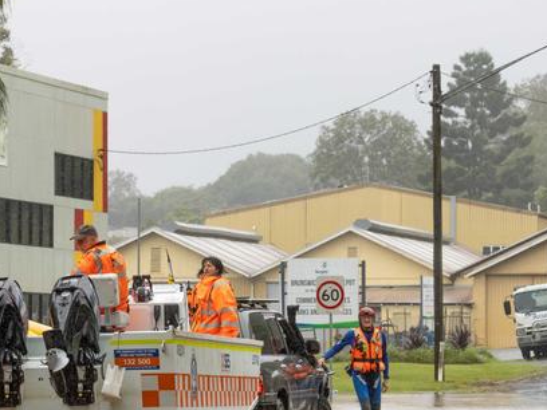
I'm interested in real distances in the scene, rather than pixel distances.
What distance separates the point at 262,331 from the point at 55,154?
37546mm

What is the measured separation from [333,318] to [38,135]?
631 inches

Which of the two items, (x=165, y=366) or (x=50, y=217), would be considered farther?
(x=50, y=217)

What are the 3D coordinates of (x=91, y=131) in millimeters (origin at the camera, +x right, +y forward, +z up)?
(-5863, 61222, 2357)

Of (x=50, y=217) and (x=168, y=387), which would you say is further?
(x=50, y=217)

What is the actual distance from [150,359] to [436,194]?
2748 cm

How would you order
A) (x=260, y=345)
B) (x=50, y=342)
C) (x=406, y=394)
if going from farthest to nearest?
(x=406, y=394), (x=260, y=345), (x=50, y=342)

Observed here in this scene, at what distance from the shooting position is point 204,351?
61.9ft

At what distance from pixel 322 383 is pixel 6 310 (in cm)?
721

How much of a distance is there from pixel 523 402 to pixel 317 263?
1105cm

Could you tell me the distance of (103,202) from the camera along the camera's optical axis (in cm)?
6232

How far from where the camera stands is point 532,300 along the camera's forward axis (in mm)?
64008

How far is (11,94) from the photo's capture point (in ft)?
184

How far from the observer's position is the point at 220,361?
19605 millimetres

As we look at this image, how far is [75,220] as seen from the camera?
60.8 m

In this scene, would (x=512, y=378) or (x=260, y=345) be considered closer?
(x=260, y=345)

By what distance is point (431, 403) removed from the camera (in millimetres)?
33736

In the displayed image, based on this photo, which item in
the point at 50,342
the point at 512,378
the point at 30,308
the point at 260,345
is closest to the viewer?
the point at 50,342

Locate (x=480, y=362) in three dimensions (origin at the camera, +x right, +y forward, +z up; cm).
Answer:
(596, 5427, -453)

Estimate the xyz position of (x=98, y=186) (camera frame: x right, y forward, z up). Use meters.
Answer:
(-5.74, 62.18, 0.59)

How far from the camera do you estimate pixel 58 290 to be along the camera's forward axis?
17.7 metres

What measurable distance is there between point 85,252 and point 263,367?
12.4 feet

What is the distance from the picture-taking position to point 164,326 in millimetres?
19965
